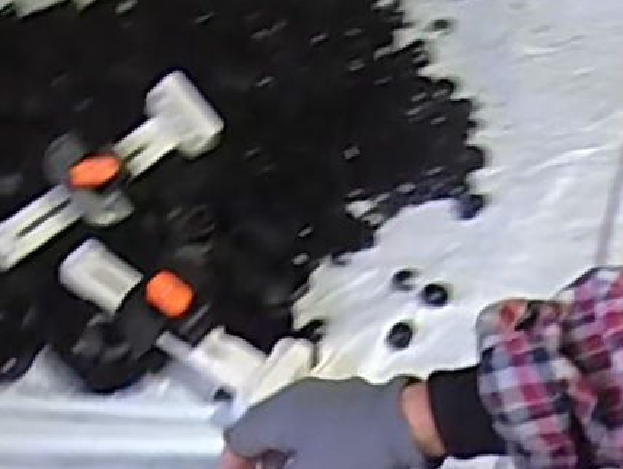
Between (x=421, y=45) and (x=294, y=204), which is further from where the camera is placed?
(x=421, y=45)

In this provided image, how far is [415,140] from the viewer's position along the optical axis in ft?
2.824

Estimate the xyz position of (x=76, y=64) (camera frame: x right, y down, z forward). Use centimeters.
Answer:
(-21.1, -15.3, 87.3)

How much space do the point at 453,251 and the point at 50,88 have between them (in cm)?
38.3

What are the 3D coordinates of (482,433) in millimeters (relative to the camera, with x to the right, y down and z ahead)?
(87, 101, 501)

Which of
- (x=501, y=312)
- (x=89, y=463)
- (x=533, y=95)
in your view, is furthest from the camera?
(x=533, y=95)

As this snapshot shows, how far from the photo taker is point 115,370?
723mm

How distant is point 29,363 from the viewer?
0.734 m

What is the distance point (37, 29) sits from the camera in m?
0.933

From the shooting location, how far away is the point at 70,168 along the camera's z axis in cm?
73.4

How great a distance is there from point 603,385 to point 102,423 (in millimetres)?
368

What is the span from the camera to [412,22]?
3.131 ft

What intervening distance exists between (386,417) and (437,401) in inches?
1.12

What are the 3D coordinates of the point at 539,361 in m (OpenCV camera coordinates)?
(0.104, 0.058, 0.452)

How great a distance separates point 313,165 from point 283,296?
138mm

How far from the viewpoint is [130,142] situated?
780 millimetres

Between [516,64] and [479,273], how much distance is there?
0.240 metres

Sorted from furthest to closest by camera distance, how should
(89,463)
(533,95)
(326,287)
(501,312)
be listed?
(533,95) > (326,287) > (89,463) > (501,312)

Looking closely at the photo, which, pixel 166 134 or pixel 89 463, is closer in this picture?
pixel 89 463

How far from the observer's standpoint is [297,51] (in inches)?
34.89

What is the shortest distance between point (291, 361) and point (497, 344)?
228 mm

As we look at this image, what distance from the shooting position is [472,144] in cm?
85.5
